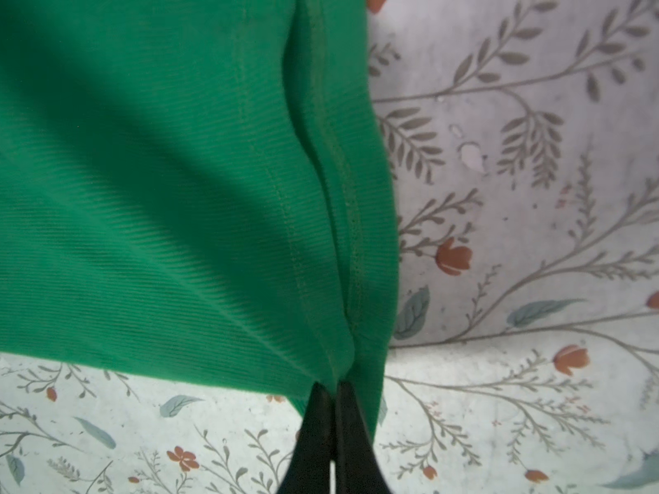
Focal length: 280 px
Between the point at x=618, y=156 and the point at x=81, y=254, the one more in the foreground is the point at x=618, y=156.
The point at x=602, y=168 has a depth from the camera of 8 cm.
The camera sees the point at x=18, y=336 at a depth of 14 cm.
The Euclidean distance from the point at x=657, y=366 to the point at x=638, y=269 measures 4 cm.
Seen from the camera, the point at x=389, y=173 lies at a depth of 9 cm.
